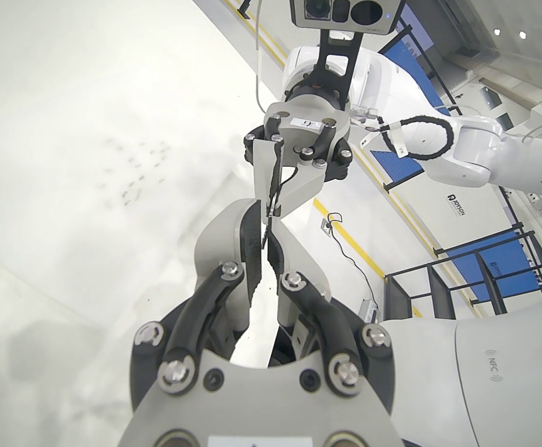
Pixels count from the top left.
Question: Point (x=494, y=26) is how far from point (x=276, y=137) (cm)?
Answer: 580.8 cm

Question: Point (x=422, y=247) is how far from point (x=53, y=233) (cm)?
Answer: 459.7 cm

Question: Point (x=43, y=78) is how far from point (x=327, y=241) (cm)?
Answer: 187.4 cm

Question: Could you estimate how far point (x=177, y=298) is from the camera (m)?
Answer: 0.242 m

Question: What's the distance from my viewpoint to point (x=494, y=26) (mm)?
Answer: 3344 mm

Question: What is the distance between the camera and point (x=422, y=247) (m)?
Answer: 3.853 m

